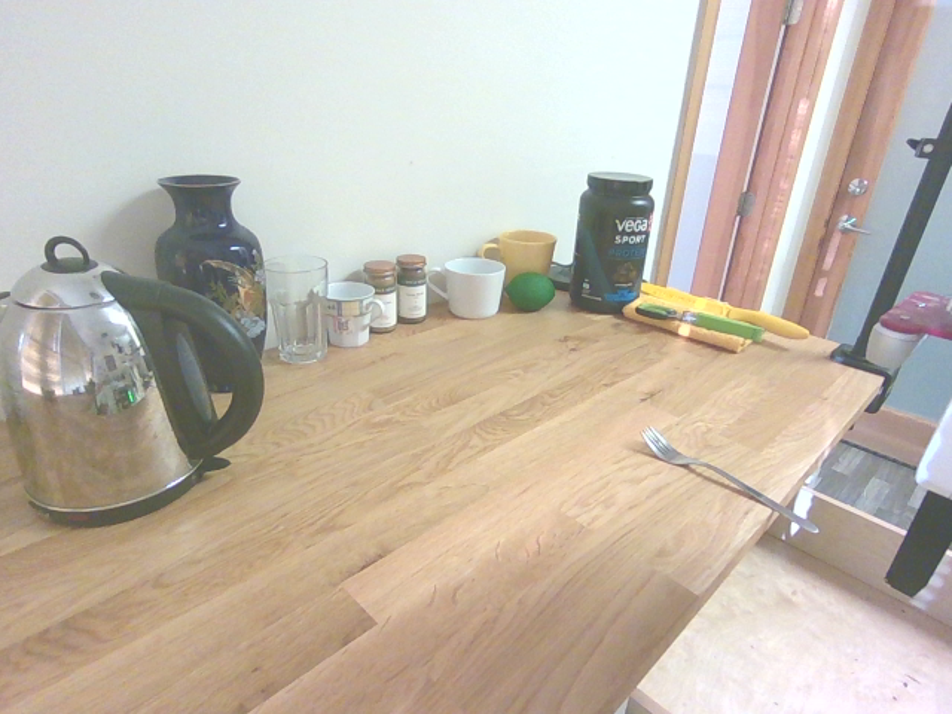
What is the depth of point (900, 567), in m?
0.379
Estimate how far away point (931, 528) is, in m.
0.355
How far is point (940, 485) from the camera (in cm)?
30.9
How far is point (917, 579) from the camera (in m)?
0.374
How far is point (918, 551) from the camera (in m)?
0.366
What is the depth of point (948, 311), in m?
0.363
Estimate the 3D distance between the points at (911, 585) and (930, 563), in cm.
2.5
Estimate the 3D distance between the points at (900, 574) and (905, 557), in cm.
1.6
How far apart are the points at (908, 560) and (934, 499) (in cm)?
5.3
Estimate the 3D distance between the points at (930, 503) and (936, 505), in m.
0.003
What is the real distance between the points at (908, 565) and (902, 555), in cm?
0.8
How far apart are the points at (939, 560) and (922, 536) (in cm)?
1.7
